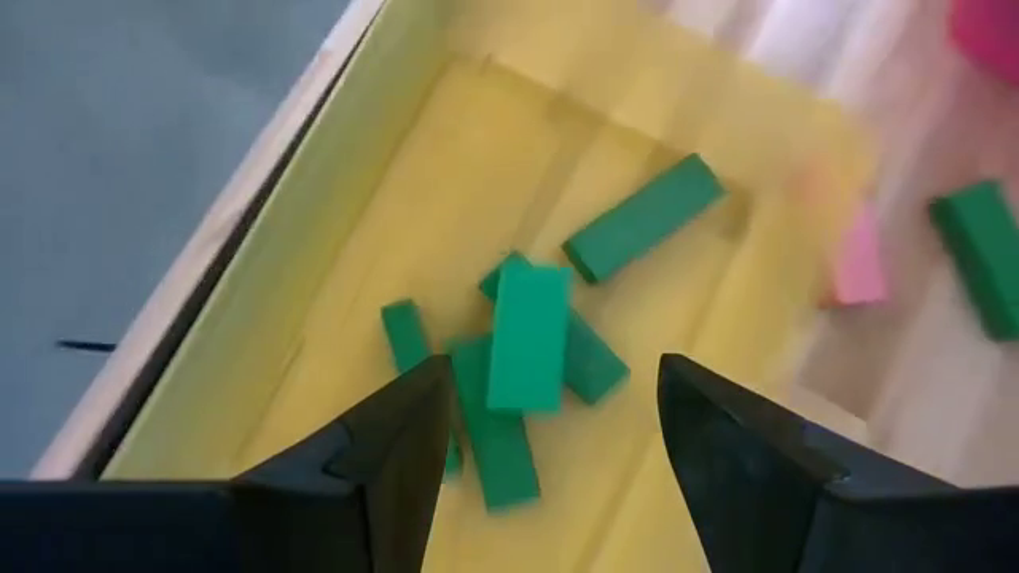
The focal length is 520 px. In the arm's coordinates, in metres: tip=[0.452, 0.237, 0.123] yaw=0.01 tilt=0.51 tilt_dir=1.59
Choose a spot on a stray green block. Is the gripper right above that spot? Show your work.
Stray green block: at (532, 303)
Where the gripper would land: (540, 378)
Offset right in the picture ≈ -0.004 m
Offset up in the picture ≈ 0.031 m
Picture right, in the arm's axes = (cos(yaw), sin(yaw)) = (cos(0.01), sin(0.01)) = (1.000, 0.010)
Picture up, in the arm's axes = (-sin(yaw), cos(yaw)) = (-0.010, 1.000)
Move = offset right · picture right + offset up · picture up = -0.004 · (1.000, 0.010) + 0.031 · (-0.010, 1.000) = (-0.004, 0.031) m
Goal = tip + move = (0.452, 0.237) + (-0.004, 0.031) = (0.448, 0.268) m
Length of the move = √((-0.004)² + 0.031²) = 0.031 m
Lined up (within 0.02 m)? 0.031 ≥ 0.02, so no
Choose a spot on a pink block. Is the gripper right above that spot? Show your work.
Pink block: at (984, 38)
Where the gripper would land: (540, 378)
Offset right in the picture ≈ 0.225 m
Offset up in the picture ≈ 0.168 m
Picture right, in the arm's axes = (cos(yaw), sin(yaw)) = (cos(0.01), sin(0.01)) = (1.000, 0.010)
Picture up, in the arm's axes = (-sin(yaw), cos(yaw)) = (-0.010, 1.000)
Move = offset right · picture right + offset up · picture up = 0.225 · (1.000, 0.010) + 0.168 · (-0.010, 1.000) = (0.223, 0.170) m
Goal = tip + move = (0.452, 0.237) + (0.223, 0.170) = (0.675, 0.407) m
Length of the move = √(0.223² + 0.170²) = 0.280 m
Lined up (within 0.02 m)? 0.280 ≥ 0.02, so no
